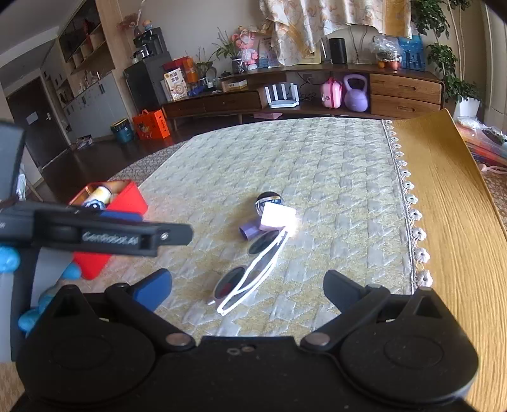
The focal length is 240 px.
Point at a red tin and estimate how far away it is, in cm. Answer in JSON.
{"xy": [124, 202], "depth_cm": 36.0}
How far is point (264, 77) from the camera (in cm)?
167.7
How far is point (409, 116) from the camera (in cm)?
118.0
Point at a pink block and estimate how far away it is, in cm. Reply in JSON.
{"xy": [276, 216], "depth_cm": 29.3}
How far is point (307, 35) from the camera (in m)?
1.311
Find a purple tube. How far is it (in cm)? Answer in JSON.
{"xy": [250, 230], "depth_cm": 29.2}
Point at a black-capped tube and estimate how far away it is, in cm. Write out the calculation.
Location: (268, 198)
Edges: (255, 208), (279, 195)
Size in the image = √((279 - 255)² + (208 - 195)²) = 27 px
Physical size ≈ 3.9 cm
Distance = focal length × physical size / size in the image = 240 × 3.9 / 27 = 34.7 cm
